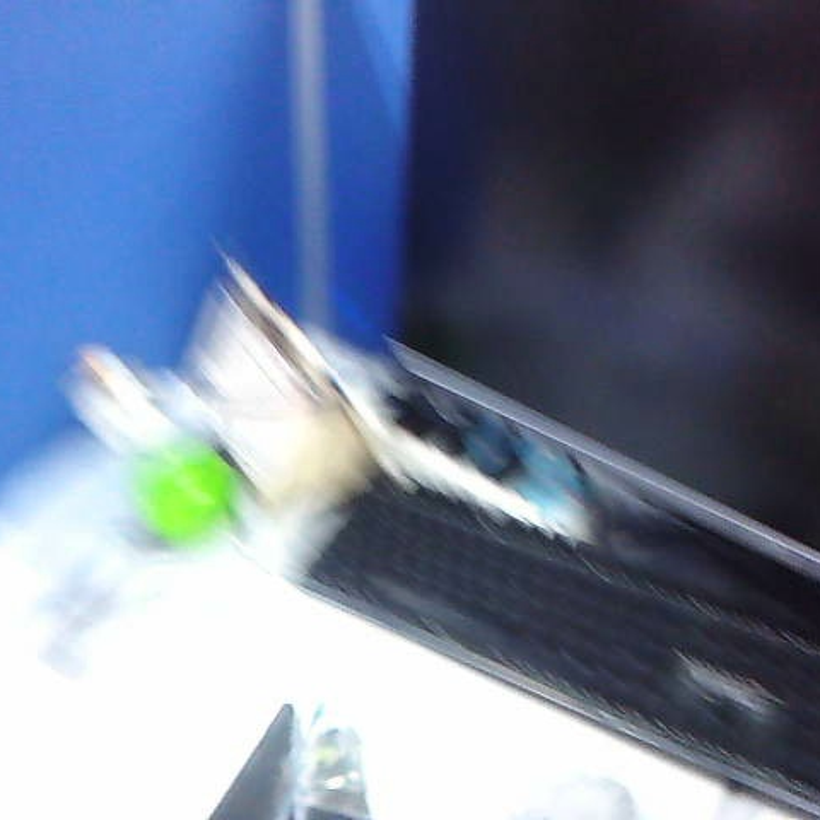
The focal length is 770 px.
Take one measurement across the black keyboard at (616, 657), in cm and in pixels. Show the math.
Actual span ≈ 11.0 cm
Opposite edges: (592, 717), (648, 579)
Span in pixels = √((648 - 592)² + (717 - 579)²) = 149 px
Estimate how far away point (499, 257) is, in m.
0.527
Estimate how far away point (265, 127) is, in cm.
74.8
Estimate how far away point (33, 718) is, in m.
0.527
